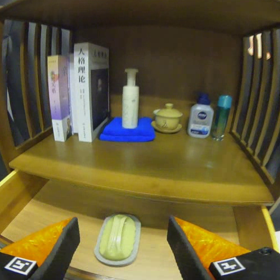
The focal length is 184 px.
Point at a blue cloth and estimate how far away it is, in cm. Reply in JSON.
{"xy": [127, 131], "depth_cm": 44.8}
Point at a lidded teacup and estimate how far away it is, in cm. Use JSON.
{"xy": [167, 117], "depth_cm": 46.6}
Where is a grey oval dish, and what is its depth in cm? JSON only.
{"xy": [99, 251], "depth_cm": 26.0}
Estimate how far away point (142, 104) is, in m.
0.561
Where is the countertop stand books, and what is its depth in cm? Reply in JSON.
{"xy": [79, 91], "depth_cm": 38.3}
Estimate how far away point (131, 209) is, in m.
0.369
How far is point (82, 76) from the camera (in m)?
0.365
